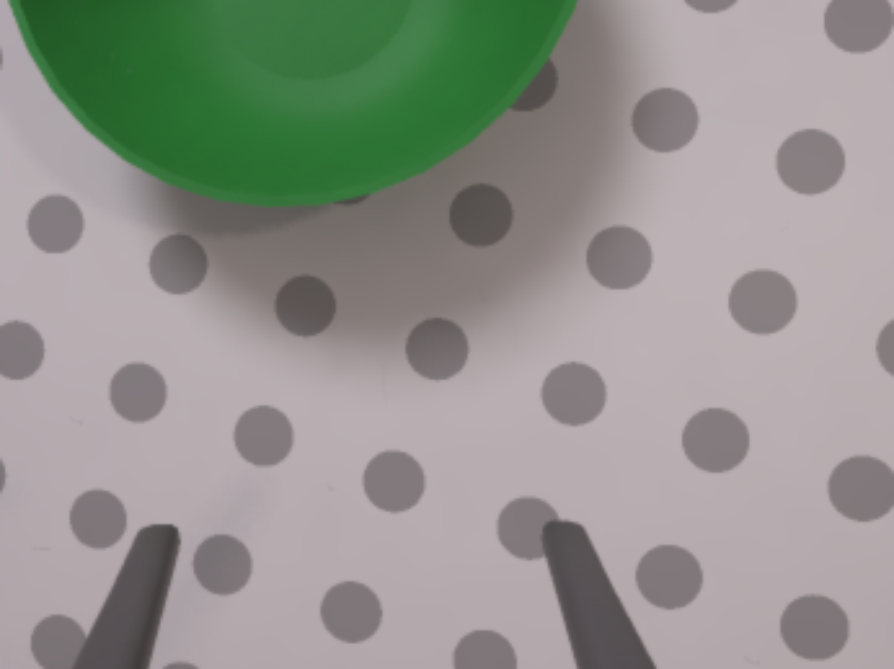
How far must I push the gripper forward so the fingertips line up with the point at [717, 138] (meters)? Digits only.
0.145
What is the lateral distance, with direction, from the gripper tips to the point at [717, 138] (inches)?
right 4.6
